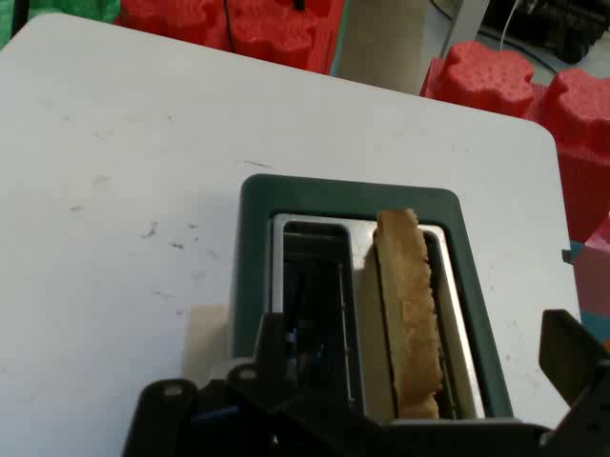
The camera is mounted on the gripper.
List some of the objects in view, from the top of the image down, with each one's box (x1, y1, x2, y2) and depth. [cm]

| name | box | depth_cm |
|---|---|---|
| red foam block | [117, 0, 345, 73] | 87.7 |
| red foam block | [420, 42, 610, 243] | 78.3 |
| bread slice | [375, 209, 442, 419] | 22.0 |

